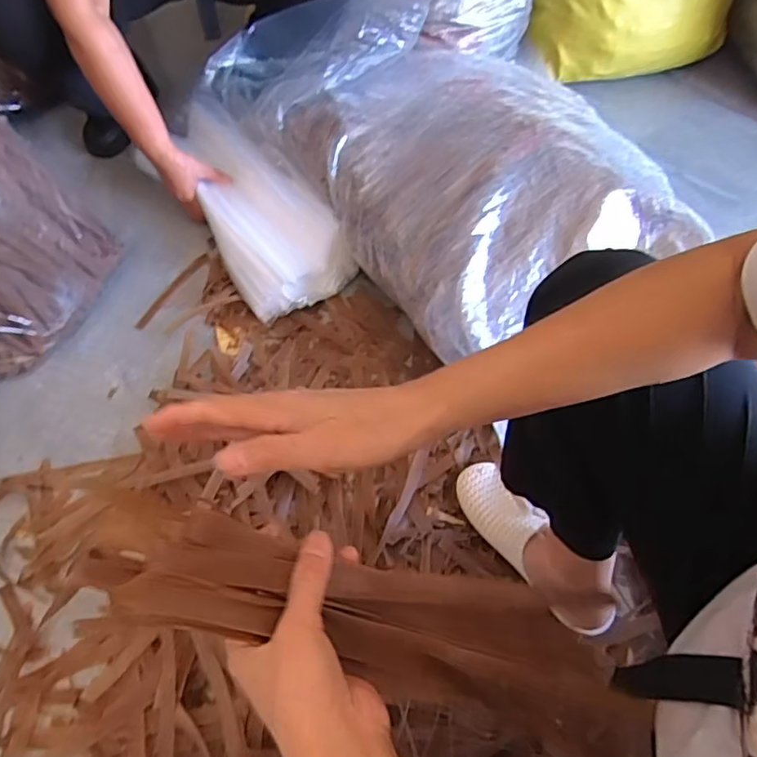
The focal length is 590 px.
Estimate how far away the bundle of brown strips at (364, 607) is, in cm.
35.7
